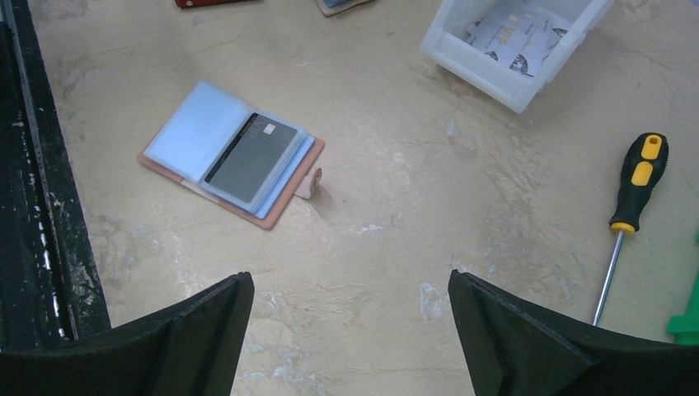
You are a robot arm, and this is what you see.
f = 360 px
The Euclidean distance from the gripper fingertips to the screwdriver is 32.0 cm.
Measured along the approach axis, the fingertips are short of the white bin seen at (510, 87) by 23.2 cm.
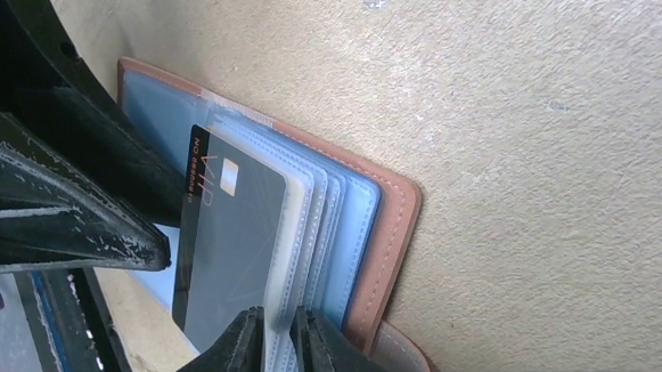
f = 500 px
The Euclidean distance from the gripper fingertips to the brown wallet is 2.6 cm.
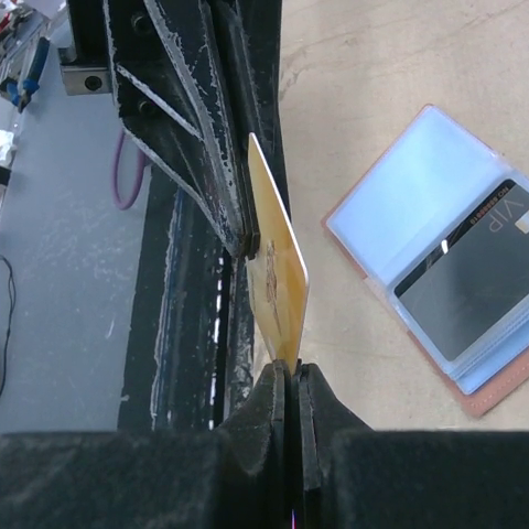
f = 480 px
The Euclidean distance from the gripper fingertips to the thin card seen at (514, 241) is 14.7 cm.
